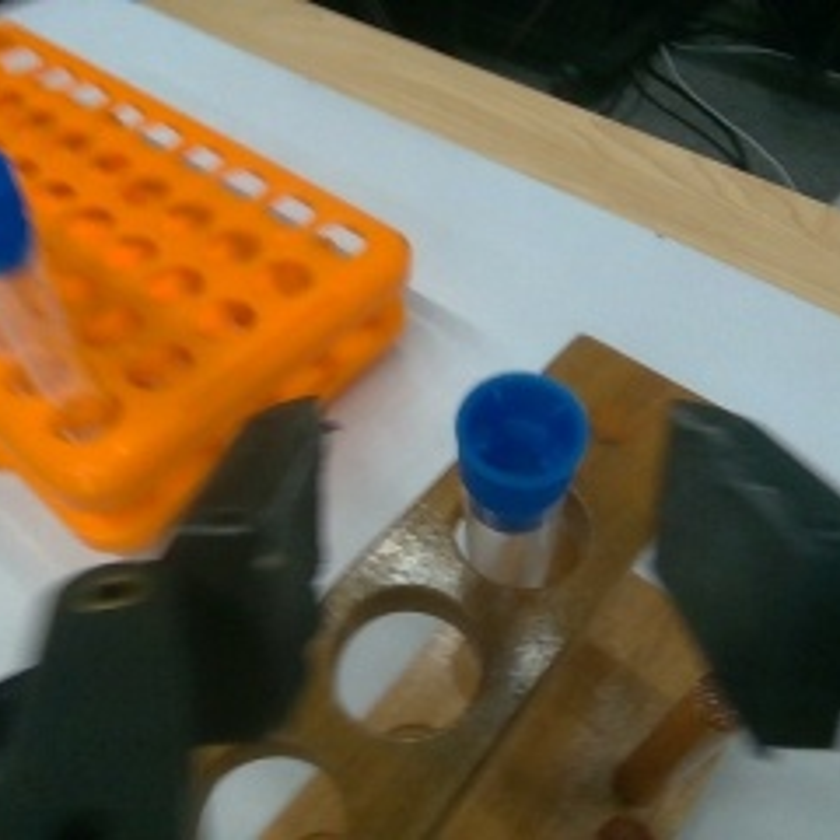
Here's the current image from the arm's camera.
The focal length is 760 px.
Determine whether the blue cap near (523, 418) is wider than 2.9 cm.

No.

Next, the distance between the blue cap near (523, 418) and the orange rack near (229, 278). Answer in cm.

14.8 cm.

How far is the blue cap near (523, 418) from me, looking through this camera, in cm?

9.6 cm.

